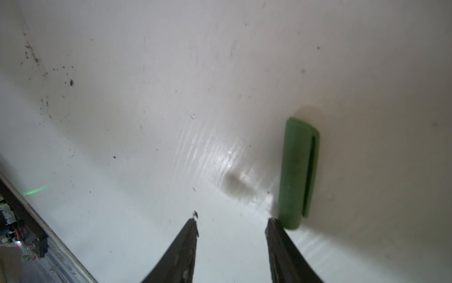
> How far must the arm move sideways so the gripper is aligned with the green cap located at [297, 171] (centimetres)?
Right by 3.6 centimeters.
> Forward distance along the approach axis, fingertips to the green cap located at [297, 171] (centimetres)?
0.6 centimeters.
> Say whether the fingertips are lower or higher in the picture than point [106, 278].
Higher.
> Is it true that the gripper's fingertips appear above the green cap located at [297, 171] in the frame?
No.
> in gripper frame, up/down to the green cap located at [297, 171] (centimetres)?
Up by 3.4 centimeters.
